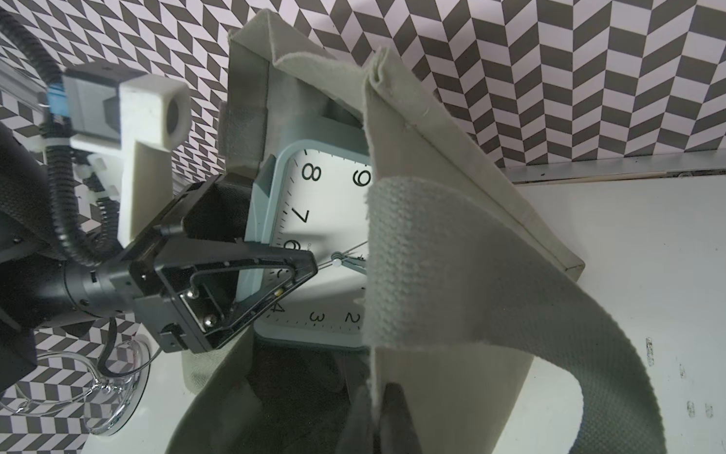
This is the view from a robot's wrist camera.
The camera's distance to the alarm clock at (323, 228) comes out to 0.22 m.
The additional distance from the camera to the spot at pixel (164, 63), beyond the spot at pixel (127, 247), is 0.22 m.
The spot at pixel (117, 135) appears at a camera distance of 0.16 m.
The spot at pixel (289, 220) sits 0.21 m from the camera.
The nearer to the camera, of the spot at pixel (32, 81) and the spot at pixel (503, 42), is the spot at pixel (503, 42).
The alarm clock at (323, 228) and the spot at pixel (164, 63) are 0.35 m apart.
